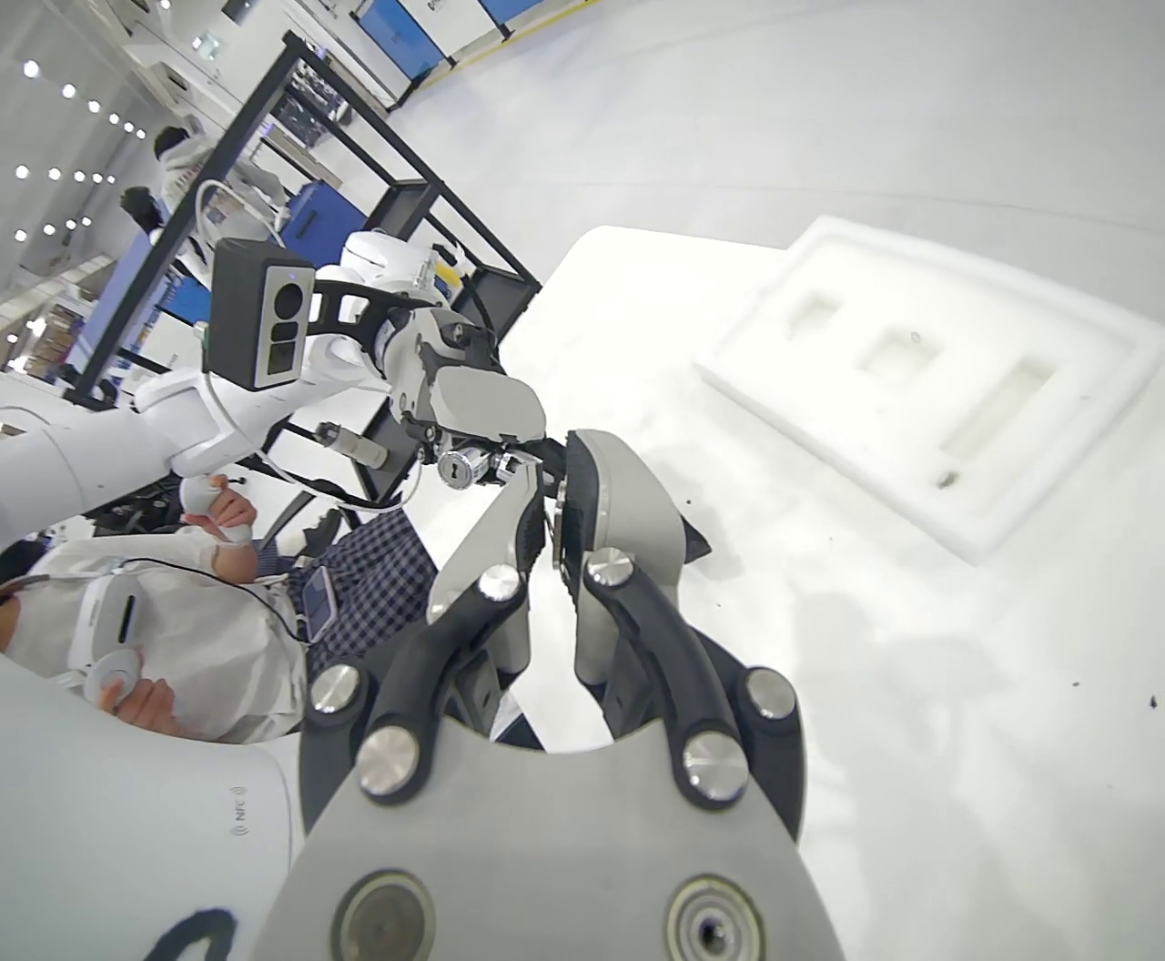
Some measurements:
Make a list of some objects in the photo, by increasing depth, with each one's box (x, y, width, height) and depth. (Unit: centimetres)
1. white foam tray: [697, 218, 468, 345]; 31.9 cm
2. smartphone: [301, 566, 37, 78]; 84.8 cm
3. black metal rack: [64, 32, 477, 472]; 127.4 cm
4. blue storage bin: [280, 182, 86, 86]; 170.2 cm
5. blue cabinet: [358, 0, 85, 79]; 428.6 cm

